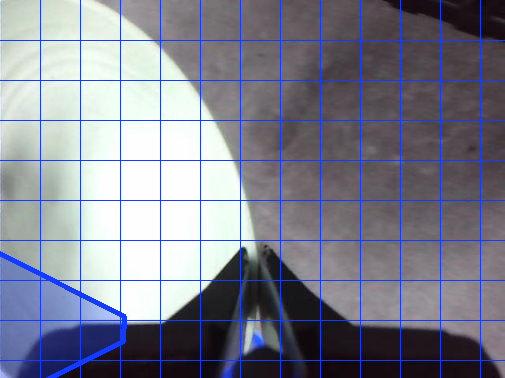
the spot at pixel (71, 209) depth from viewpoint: 0.195 m
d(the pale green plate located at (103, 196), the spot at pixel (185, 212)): 0.048 m
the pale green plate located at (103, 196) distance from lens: 0.187 m
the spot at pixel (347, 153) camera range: 0.324 m
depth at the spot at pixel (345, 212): 0.325 m
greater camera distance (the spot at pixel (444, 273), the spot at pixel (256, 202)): the spot at pixel (256, 202)
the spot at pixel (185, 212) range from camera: 0.172 m
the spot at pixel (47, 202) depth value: 0.198 m
